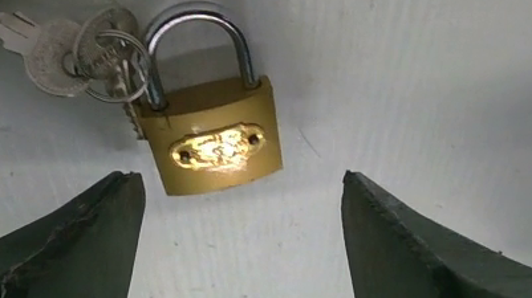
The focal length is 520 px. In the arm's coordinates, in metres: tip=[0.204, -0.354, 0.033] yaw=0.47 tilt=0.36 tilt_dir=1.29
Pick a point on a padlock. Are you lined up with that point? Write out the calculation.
Padlock: pixel (210, 133)
Where the gripper would land: (237, 173)
Offset right in the image ≈ -0.007 m
Offset up in the image ≈ 0.015 m
Image right, in the arm's axes = (cos(yaw), sin(yaw)) = (cos(0.47), sin(0.47)) = (0.892, 0.453)
Image up, in the arm's axes = (-sin(yaw), cos(yaw)) = (-0.453, 0.892)
Move = offset right · image right + offset up · image up = -0.007 · (0.892, 0.453) + 0.015 · (-0.453, 0.892) = (-0.013, 0.010) m
New position = tip + move = (0.204, -0.354) + (-0.013, 0.010) = (0.191, -0.344) m
Length of the move = √((-0.013)² + 0.010²) = 0.016 m
Lined up (within 0.02 m)? 0.016 < 0.02, so yes
